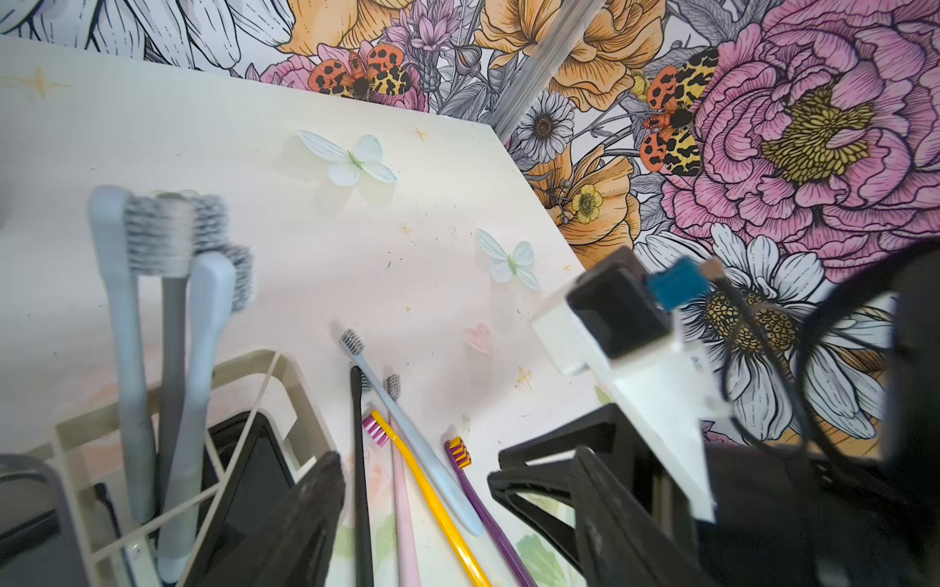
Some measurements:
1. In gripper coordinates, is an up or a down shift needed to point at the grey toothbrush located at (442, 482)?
down
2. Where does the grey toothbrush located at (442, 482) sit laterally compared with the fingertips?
left 14 mm
